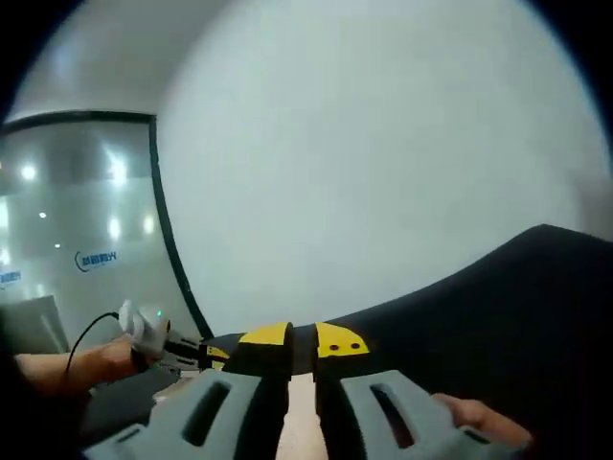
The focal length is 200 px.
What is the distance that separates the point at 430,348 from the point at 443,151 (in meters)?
0.322

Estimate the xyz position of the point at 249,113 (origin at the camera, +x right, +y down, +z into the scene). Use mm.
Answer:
(-168, -343, 517)

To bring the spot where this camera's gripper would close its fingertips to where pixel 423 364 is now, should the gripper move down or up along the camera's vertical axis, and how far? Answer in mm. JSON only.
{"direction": "down", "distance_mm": 91}

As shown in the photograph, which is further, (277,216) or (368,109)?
(277,216)

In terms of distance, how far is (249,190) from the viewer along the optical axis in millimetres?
556

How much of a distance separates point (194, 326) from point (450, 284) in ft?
3.615

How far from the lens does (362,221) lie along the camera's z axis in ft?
1.311

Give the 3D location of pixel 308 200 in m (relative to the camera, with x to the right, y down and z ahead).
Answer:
(0.007, -0.064, 0.459)

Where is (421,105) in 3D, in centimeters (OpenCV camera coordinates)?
(22.2, -23.5, 28.7)

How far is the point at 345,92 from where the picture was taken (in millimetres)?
362

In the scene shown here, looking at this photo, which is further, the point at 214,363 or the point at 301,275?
the point at 301,275

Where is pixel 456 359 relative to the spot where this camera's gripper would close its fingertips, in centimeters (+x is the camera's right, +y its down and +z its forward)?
(13.8, 7.5, -0.2)

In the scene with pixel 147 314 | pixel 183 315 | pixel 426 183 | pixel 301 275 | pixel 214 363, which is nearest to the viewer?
pixel 147 314

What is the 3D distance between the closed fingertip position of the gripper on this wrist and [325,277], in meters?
0.347

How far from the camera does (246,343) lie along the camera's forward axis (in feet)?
0.268

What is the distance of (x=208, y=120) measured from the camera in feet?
2.104

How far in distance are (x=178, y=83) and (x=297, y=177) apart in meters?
1.129

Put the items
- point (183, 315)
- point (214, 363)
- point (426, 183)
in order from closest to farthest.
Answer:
point (214, 363), point (426, 183), point (183, 315)

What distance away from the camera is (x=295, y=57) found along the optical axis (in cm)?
39.9

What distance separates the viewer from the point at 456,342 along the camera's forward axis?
150 millimetres

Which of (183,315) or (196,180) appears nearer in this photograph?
(196,180)

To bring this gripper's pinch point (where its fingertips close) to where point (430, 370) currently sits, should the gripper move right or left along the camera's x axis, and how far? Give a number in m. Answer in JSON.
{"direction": "right", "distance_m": 0.115}

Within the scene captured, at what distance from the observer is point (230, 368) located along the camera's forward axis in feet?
0.203

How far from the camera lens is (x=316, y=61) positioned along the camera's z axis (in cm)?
37.4

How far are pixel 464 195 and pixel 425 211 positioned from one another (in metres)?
0.085

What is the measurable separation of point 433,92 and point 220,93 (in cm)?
69.6

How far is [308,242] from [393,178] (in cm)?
23.9
